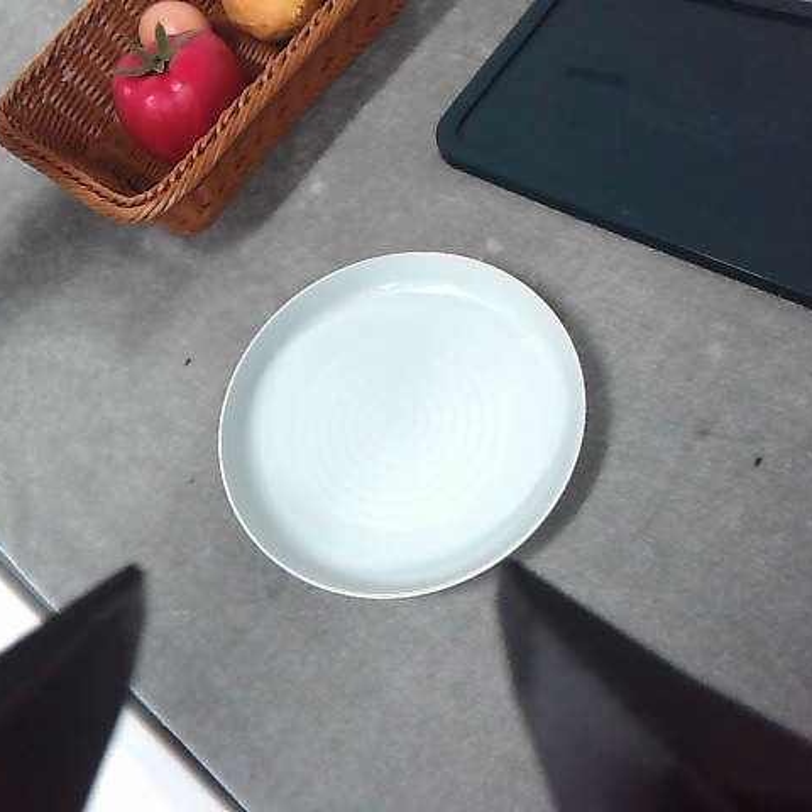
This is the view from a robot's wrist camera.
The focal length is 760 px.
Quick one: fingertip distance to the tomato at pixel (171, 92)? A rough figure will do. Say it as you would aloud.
forty-one centimetres
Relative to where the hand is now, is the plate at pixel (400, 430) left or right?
right
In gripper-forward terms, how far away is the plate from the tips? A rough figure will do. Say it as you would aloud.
twenty-five centimetres
